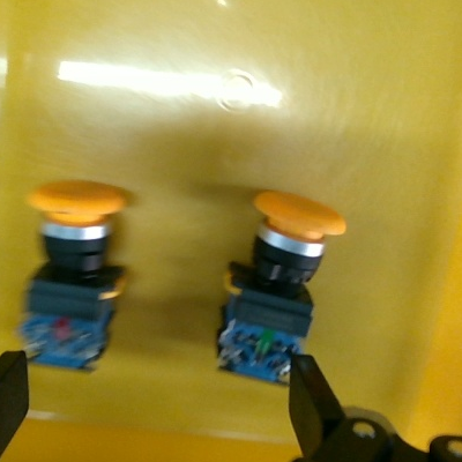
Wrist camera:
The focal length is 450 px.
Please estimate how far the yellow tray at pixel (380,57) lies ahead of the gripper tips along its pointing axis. 4.4 cm
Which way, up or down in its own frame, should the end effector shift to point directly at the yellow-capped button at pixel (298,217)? up
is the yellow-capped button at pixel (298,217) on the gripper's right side yes
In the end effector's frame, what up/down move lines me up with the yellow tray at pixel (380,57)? 11.9 cm up
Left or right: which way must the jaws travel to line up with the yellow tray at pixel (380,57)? right
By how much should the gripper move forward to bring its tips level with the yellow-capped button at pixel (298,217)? 2.4 cm
